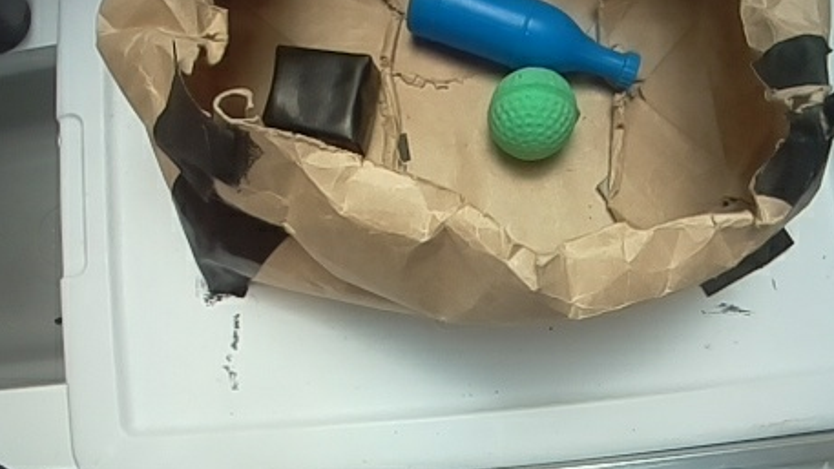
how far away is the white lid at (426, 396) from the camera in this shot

The white lid at (426, 396) sits about 11.2 inches away.

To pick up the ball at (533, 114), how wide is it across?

It measures about 1.6 inches.

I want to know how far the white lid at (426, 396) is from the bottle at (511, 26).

It comes to 6.9 inches.

